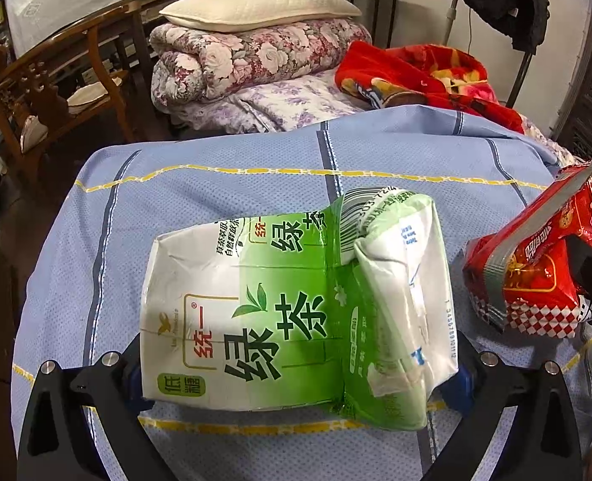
### Point to the blue checked cloth. Return JSON.
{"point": [214, 180]}

### Give the pixel coordinates of the cream pillow. Return JSON.
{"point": [257, 11]}

### Range to the red blanket at (417, 74) in cm? Return JSON.
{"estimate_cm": 55.3}

